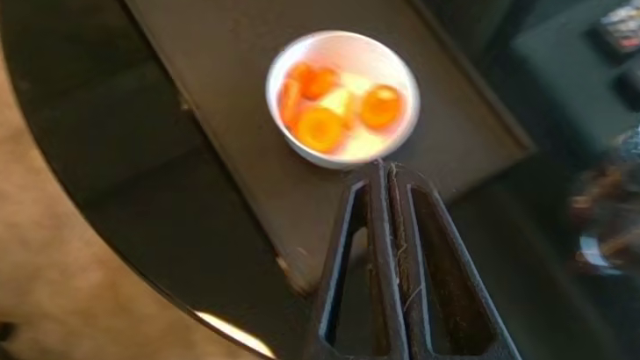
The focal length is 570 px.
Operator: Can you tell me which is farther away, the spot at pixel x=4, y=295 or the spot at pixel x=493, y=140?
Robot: the spot at pixel x=4, y=295
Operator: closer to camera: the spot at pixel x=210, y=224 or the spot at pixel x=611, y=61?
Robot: the spot at pixel x=210, y=224
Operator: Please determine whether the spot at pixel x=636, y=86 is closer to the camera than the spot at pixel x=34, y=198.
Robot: yep
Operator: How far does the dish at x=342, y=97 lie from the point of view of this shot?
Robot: 49 centimetres
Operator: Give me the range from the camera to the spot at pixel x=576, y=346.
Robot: 44 centimetres
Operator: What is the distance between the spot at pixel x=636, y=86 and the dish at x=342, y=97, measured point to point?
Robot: 29 centimetres
